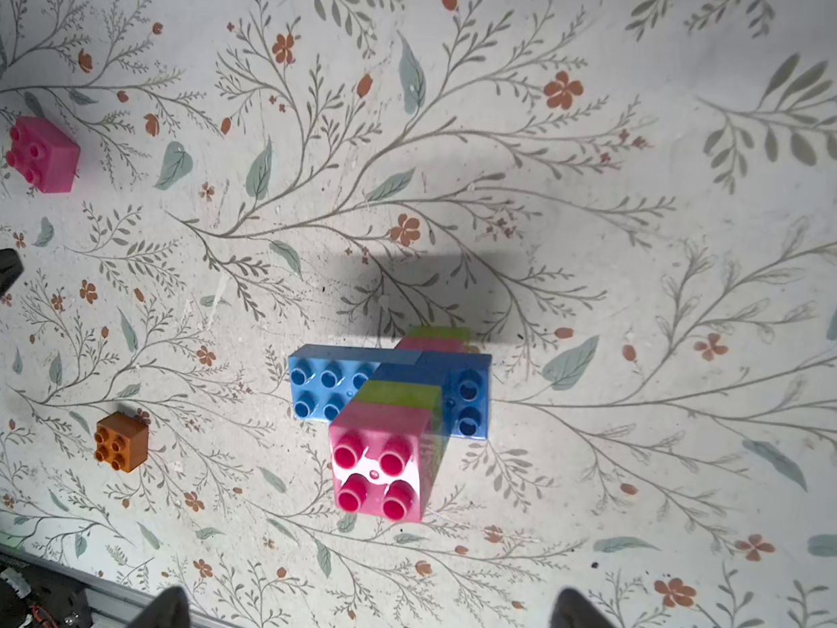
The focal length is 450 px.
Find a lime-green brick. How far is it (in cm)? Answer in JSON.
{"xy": [458, 333], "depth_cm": 24.9}
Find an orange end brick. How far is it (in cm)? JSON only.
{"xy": [121, 437], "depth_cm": 34.1}
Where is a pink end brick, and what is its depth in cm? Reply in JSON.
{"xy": [44, 152], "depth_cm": 28.0}
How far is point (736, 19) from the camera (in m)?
0.174
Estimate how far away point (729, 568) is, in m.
0.238
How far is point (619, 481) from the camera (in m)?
0.244
